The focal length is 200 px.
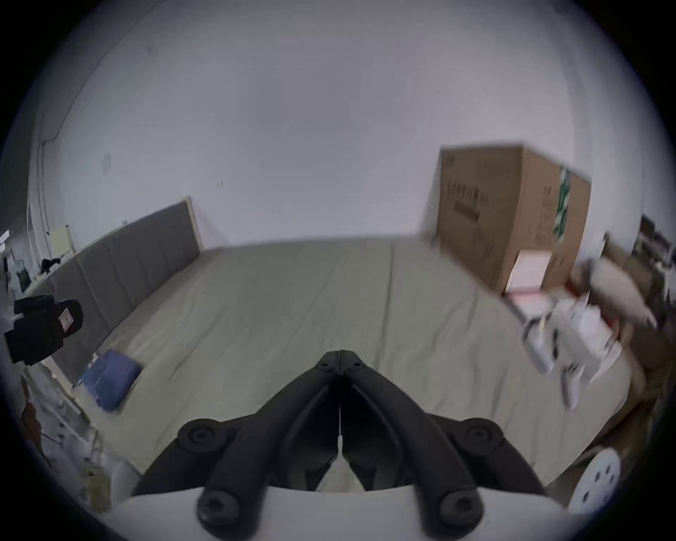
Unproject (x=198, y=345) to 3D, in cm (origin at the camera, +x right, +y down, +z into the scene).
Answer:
(-38.4, 20.4, 43.8)

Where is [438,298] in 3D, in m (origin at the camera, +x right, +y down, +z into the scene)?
(0.313, 0.085, 0.572)

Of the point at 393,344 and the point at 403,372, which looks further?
the point at 393,344

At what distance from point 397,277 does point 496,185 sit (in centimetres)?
48.4

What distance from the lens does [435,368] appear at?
1.188 feet

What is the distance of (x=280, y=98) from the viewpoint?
2.444 ft

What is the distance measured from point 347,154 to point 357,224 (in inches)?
15.09

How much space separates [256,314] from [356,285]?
335mm

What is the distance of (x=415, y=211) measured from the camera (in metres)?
1.024

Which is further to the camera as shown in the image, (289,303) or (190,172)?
(190,172)

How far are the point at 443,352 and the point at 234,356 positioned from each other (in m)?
0.495

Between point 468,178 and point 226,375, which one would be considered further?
point 468,178

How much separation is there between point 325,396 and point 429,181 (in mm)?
1134

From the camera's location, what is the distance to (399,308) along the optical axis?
54.5cm

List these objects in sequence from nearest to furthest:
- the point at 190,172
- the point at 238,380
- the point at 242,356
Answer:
the point at 238,380 < the point at 242,356 < the point at 190,172

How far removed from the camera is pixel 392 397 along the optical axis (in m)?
0.061

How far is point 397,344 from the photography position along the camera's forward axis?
1.429 ft

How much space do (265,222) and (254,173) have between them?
0.288 metres

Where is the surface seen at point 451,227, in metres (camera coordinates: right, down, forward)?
(0.556, -0.212, 0.866)

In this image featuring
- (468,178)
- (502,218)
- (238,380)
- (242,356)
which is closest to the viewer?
(238,380)

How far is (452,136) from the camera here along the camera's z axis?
31.39 inches

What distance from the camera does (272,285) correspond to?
0.696 m

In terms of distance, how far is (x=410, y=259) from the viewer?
0.815m
